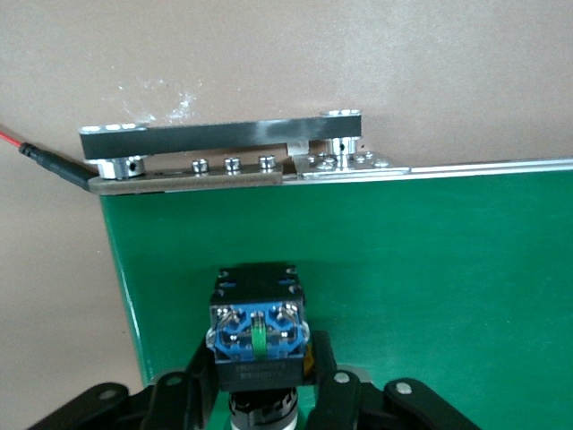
What's the distance from my viewpoint to pixel [235, 376] (cm)?
~12.5 cm
From where this photo was taken, how far away is the button at [259, 327] (cm)?
~12.4 cm
Quick one: depth of pixel [117, 295] (cm)?
~23.2 cm
how far pixel [446, 223] from the button at [259, 327]
Use cm.
~9.2 cm
